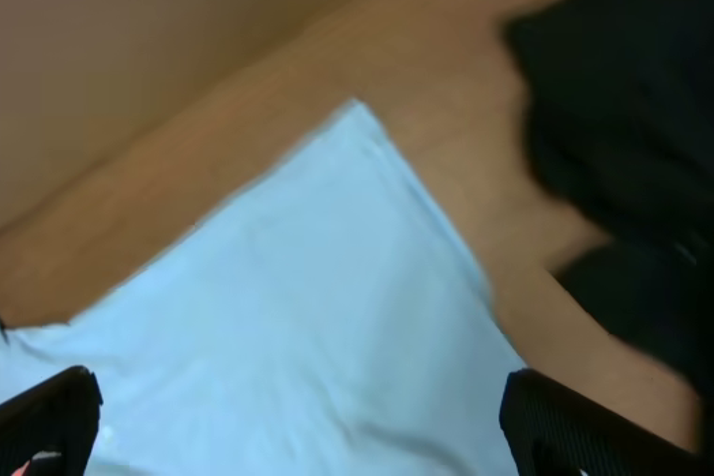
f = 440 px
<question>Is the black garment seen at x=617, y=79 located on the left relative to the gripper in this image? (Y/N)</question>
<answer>N</answer>
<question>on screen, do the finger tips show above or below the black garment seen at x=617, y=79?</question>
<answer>below</answer>
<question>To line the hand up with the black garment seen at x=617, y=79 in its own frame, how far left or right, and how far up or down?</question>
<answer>right by 0.257 m and up by 0.034 m</answer>
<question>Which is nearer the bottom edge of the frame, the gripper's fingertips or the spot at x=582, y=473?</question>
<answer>the spot at x=582, y=473</answer>
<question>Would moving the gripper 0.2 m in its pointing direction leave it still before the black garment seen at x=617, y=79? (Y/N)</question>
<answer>Y</answer>
